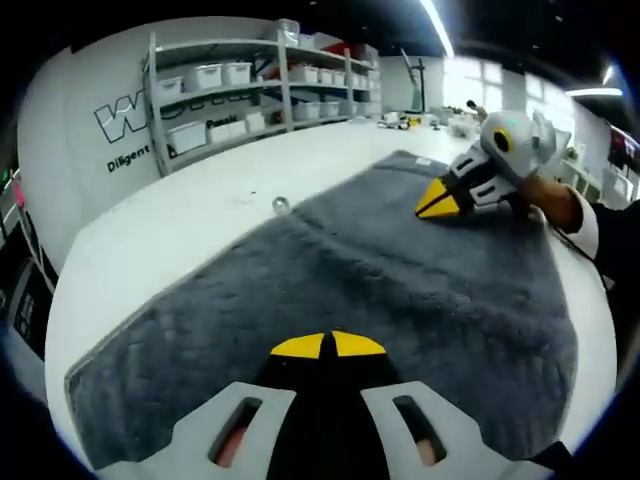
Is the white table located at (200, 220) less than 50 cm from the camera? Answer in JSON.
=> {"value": true}
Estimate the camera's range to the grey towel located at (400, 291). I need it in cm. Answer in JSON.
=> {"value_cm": 14.8}
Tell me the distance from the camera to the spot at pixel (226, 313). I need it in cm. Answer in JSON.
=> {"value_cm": 14.1}
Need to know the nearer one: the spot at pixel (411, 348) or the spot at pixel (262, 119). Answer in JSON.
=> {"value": "spot at pixel (411, 348)"}
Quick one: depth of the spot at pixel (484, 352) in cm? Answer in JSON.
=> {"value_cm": 9.3}
